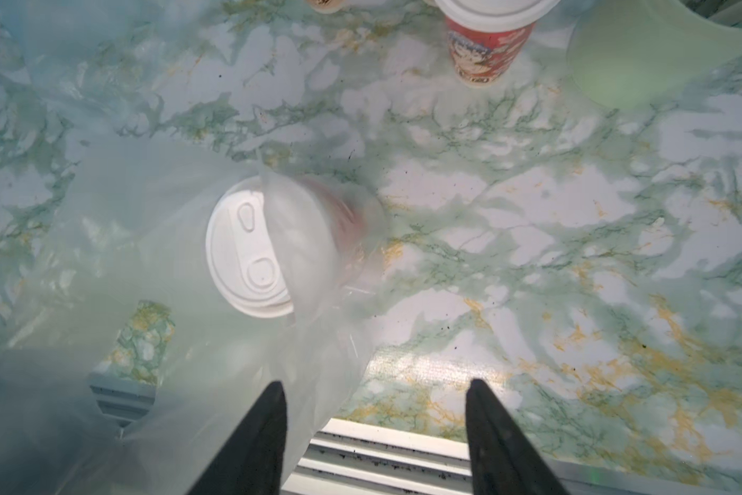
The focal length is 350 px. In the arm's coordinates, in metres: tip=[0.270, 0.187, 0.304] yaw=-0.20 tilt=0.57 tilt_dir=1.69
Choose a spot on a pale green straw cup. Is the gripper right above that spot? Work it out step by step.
Pale green straw cup: pixel (662, 31)
Going straight down, the gripper lands at: (419, 270)
Gap right in the picture: about 0.159 m
Gap up in the picture: about 0.159 m
Picture right, in the arm's axes = (cos(yaw), sin(yaw)) = (cos(-0.20), sin(-0.20)) = (0.980, -0.199)
Picture up, in the arm's axes = (-sin(yaw), cos(yaw)) = (0.199, 0.980)
Move = gap right * picture right + gap up * picture up = 0.159 * (0.980, -0.199) + 0.159 * (0.199, 0.980) = (0.187, 0.124) m
Goal = tip + move = (0.270, 0.187) + (0.187, 0.124) = (0.457, 0.311) m
Distance to move = sqrt(0.187^2 + 0.124^2) = 0.224 m
Lined up (within 0.02 m)? 0.224 >= 0.02, so no
